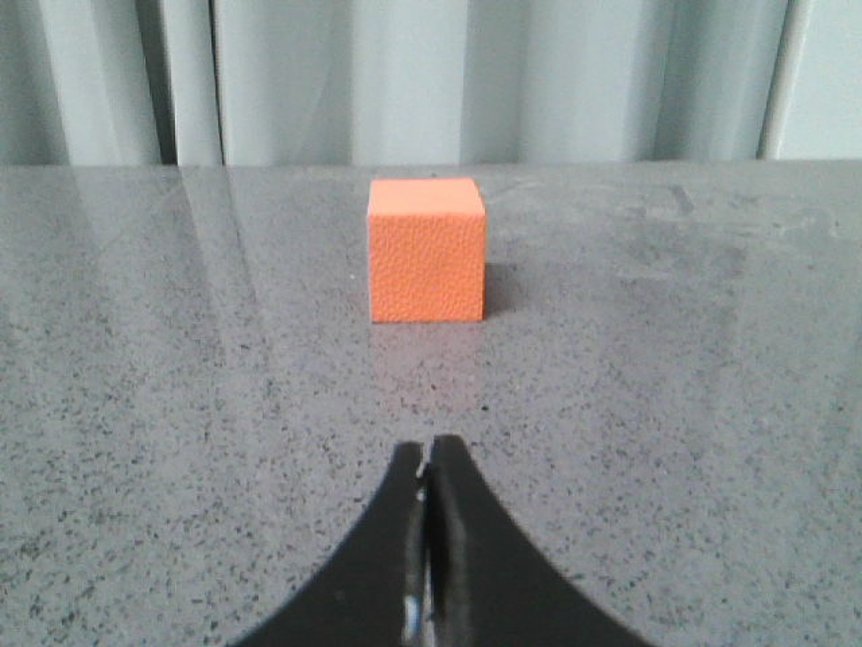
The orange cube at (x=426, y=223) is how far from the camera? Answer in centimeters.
Approximately 32.7 cm.

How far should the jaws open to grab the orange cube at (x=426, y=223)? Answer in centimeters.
Approximately 5.8 cm.

